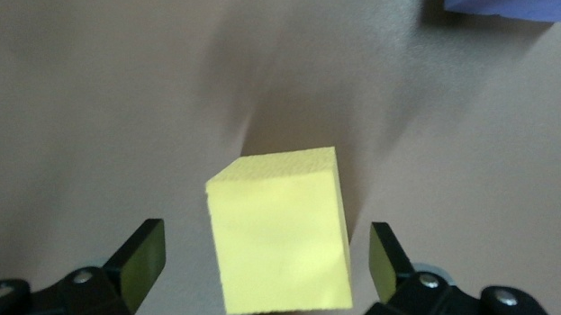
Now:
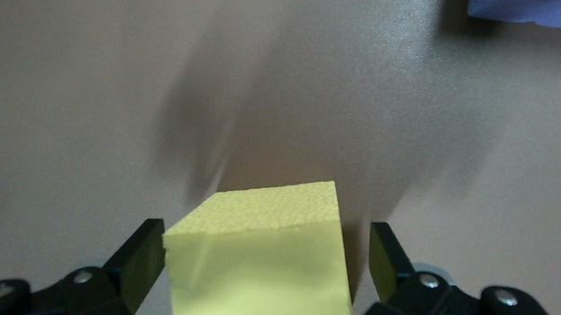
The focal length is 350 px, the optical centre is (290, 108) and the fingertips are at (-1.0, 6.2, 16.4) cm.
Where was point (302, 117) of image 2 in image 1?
[308, 95]
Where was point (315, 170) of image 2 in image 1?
[319, 138]
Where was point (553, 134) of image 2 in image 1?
[513, 107]
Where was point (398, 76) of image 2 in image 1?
[386, 61]
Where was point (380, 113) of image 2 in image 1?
[371, 92]
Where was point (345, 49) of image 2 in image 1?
[342, 40]
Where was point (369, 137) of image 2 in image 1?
[362, 111]
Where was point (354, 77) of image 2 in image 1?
[350, 63]
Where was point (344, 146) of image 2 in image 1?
[342, 118]
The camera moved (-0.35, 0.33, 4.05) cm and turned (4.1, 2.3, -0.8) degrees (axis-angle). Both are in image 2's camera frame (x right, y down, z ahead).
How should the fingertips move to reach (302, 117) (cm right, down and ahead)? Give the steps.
In image 1: (308, 95)
Lens distortion: small
Without the rotation = (308, 95) rotated by (-4.1, -2.3, 0.8) degrees = (294, 120)
Disparity in x = 294 - 302 = -8 px, too small to triangulate
Estimated depth ~ 17.1 cm
Right of the camera = (x - centre x) * depth / focal length = (302 - 290) * 17.1 / 350 = 0.6 cm
Down from the camera = (y - centre y) * depth / focal length = (117 - 108) * 17.1 / 350 = 0.4 cm
Offset = (right, down, depth) - fingertips = (0.6, 0.4, 17.1) - (-1.0, 6.2, 16.4) = (1.6, -5.8, 0.7) cm
Would closing now pinch that exact spot? no
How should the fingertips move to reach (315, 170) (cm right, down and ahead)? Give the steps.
In image 1: (319, 138)
Lens distortion: small
Without the rotation = (319, 138) rotated by (-4.1, -2.3, 0.8) degrees = (304, 164)
Disparity in x = 304 - 315 = -11 px
Pixels from centre = 304 - 290 = 14 px
Depth = (focal length * move right - pixels from centre * move ahead) / disparity = (350 * (-0.35) - 14 * 4.05) / (-11) = (-122.5 - 56.7) / (-11) = -179.2 / (-11) = 16.3 cm
Right of the camera = (x - centre x) * depth / focal length = (315 - 290) * 16.3 / 350 = 1.2 cm
Down from the camera = (y - centre y) * depth / focal length = (170 - 108) * 16.3 / 350 = 2.9 cm
Offset = (right, down, depth) - fingertips = (1.2, 2.9, 16.3) - (-1.0, 6.2, 16.4) = (2.2, -3.3, -0.1) cm
Would closing now pinch that exact spot? no
